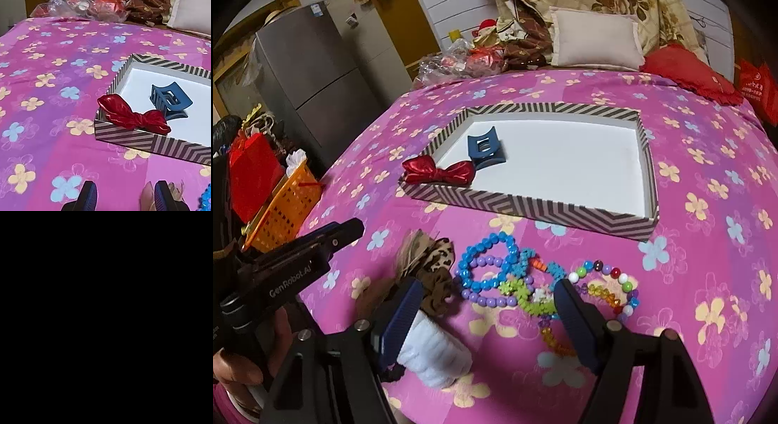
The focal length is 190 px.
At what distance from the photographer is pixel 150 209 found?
0.172m

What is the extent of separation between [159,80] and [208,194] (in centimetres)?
25.9

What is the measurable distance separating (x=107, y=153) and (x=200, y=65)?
1.213 ft

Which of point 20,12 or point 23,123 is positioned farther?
point 20,12

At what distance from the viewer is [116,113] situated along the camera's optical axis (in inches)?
10.02

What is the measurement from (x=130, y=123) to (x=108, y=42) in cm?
39.4

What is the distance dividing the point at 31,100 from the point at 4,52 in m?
0.322

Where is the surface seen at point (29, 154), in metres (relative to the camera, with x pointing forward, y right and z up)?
(0.249, -0.108, -0.064)

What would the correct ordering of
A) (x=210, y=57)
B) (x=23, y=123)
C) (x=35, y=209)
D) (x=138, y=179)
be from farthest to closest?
(x=210, y=57) > (x=23, y=123) > (x=138, y=179) > (x=35, y=209)

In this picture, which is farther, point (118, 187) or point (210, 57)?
point (210, 57)

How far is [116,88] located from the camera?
1.097 ft

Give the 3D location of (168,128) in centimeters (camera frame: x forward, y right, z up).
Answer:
(25.3, 8.6, -3.1)

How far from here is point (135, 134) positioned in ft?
0.767

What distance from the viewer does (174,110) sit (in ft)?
0.927

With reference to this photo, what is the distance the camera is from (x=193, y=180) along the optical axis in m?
0.212

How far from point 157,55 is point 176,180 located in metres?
0.373

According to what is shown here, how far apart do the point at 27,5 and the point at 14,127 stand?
132.9 cm

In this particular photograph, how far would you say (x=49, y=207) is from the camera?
0.190 metres

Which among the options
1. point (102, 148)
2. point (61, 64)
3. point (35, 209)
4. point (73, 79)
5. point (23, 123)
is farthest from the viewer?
point (61, 64)

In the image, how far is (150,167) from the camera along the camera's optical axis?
23.2cm

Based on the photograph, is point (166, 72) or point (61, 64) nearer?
point (166, 72)

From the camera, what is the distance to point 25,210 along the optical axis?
185 mm

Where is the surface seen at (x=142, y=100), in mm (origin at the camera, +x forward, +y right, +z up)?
(336, 65, 9)
